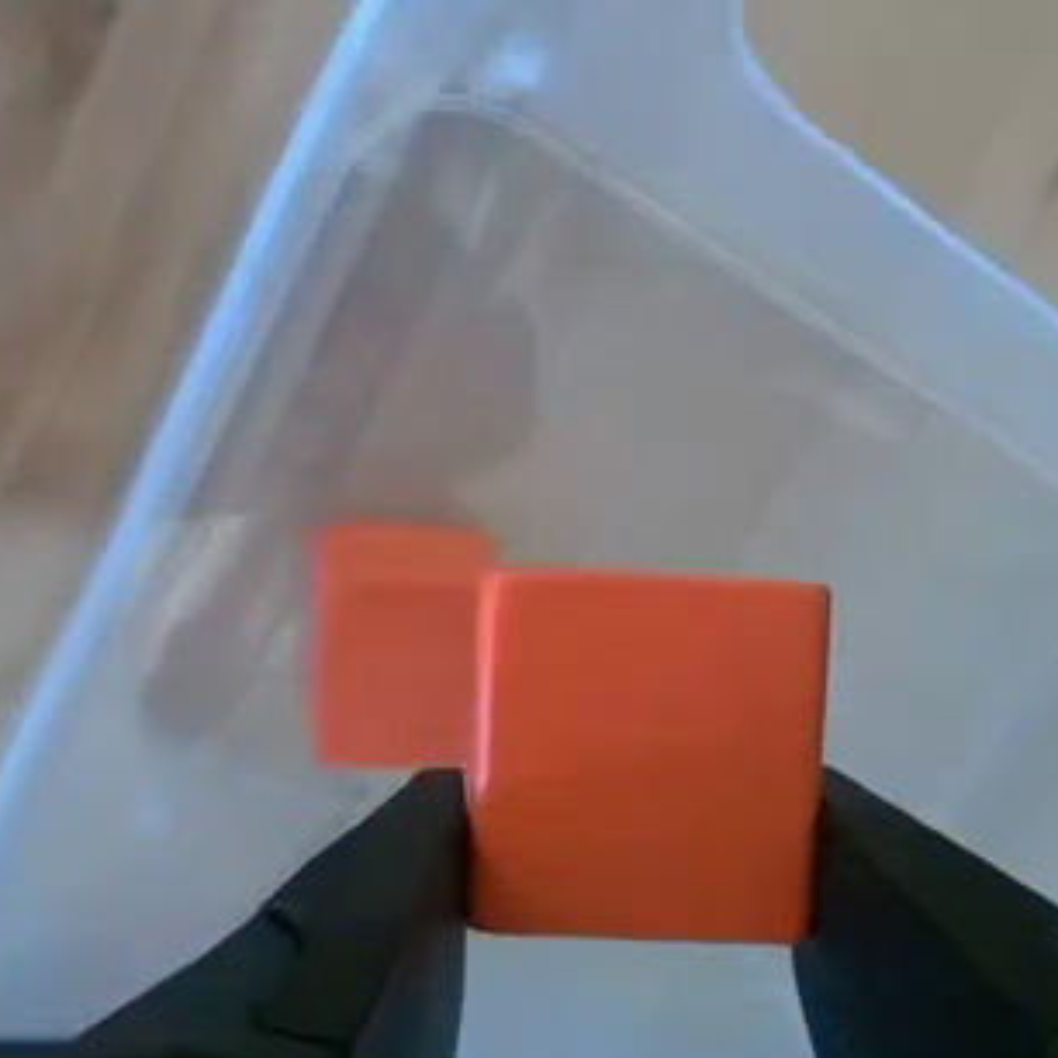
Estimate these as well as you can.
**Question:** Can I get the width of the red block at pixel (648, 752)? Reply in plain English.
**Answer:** Something like 29 mm.

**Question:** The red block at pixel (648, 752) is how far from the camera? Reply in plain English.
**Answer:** That's 94 mm.

